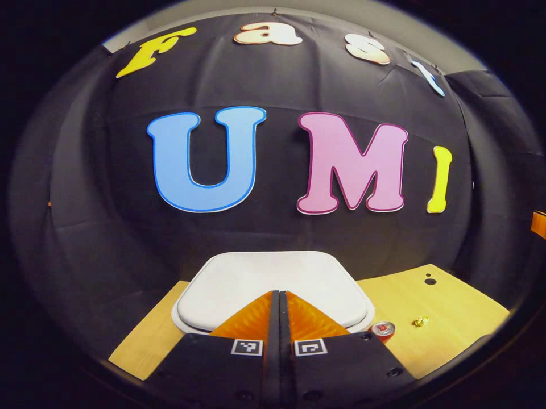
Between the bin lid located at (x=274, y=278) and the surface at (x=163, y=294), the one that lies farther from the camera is the surface at (x=163, y=294).
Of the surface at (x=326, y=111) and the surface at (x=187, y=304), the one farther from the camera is the surface at (x=326, y=111).
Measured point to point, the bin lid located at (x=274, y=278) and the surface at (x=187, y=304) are 11.8 centimeters apart.
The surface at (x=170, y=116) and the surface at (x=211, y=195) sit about 28.3 centimeters from each other.
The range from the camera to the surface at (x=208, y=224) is 49.2 centimeters.
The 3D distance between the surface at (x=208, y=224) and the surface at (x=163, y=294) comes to 48.6 centimeters.
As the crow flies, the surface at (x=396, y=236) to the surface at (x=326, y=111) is 51.8 centimeters.
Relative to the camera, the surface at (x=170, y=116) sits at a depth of 38.6 centimeters.
